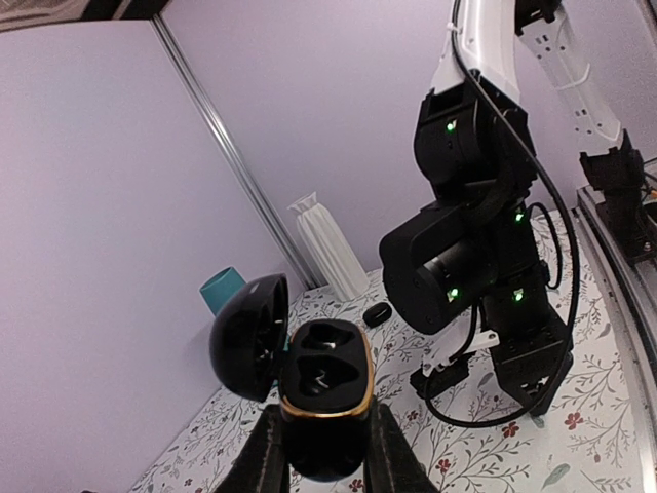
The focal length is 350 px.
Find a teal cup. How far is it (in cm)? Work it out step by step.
Pixel: (227, 282)
Opposite edges: (206, 303), (237, 272)
Apparent size = √((237 - 206)² + (303 - 272)²) = 44 px
Real size ≈ 7.3 cm
Distance = focal length × real size / apparent size = 350 × 7.3 / 44 = 58.1 cm
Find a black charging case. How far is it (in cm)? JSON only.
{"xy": [324, 370], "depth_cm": 8.7}
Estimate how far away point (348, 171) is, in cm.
80.8
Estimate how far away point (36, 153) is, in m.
0.502
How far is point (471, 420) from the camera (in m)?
0.311
